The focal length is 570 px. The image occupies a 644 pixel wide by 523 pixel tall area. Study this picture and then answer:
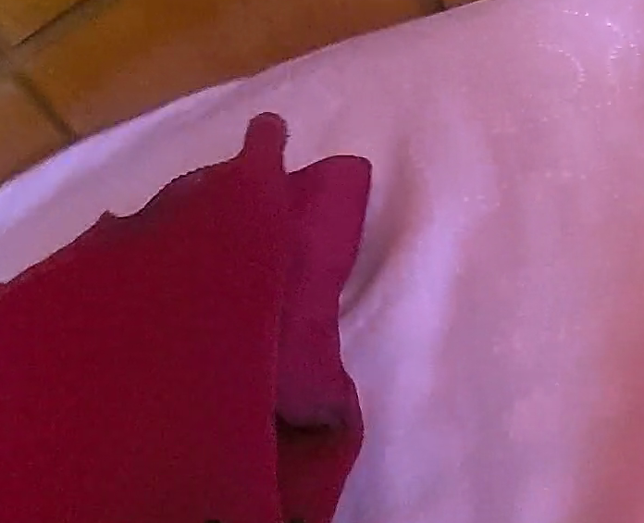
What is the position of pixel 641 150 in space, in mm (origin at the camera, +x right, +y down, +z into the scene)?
(161, -64, 253)

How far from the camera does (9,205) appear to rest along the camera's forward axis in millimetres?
508

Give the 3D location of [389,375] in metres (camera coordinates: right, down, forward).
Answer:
(0.026, 0.042, 0.214)

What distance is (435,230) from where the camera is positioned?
26.1 centimetres

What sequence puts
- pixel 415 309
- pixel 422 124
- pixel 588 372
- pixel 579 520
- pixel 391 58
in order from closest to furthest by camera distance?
1. pixel 579 520
2. pixel 588 372
3. pixel 415 309
4. pixel 422 124
5. pixel 391 58

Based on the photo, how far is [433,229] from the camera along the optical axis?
0.263 meters

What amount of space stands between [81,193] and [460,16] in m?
0.349

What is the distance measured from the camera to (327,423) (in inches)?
7.19

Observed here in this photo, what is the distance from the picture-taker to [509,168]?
0.275 m

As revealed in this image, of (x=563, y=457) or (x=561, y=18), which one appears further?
(x=561, y=18)

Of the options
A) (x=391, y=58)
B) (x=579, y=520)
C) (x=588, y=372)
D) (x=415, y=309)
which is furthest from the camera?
(x=391, y=58)

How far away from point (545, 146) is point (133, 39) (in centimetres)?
36.5

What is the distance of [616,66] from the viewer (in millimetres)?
310

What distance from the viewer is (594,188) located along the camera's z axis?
0.807ft

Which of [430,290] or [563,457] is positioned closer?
[563,457]

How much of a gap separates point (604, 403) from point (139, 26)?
461 millimetres

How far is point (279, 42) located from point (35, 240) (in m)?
0.274

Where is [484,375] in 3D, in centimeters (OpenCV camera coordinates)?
(6.0, 3.9, 19.9)

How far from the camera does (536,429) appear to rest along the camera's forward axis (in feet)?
0.578

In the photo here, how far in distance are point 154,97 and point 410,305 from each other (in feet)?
1.232

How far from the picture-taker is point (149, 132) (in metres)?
0.489

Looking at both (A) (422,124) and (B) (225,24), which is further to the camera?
(B) (225,24)

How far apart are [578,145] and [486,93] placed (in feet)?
0.258
